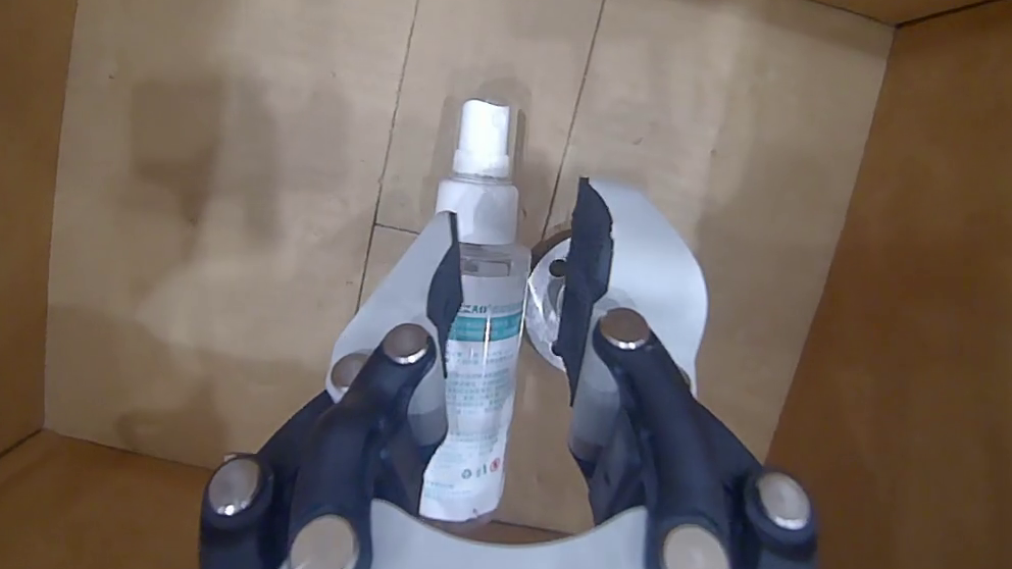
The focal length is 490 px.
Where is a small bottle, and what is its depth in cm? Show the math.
Position in the image: (463, 475)
Endpoints: (467, 524), (489, 103)
Span in pixels = √((489 - 467)² + (524 - 103)²) = 422 px
Real span ≈ 13.3 cm
Distance = focal length × real span / span in pixels = 490 × 13.3 / 422 = 15.4 cm
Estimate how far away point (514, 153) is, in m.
0.17
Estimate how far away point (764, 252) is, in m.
0.19
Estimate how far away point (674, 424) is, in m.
0.07
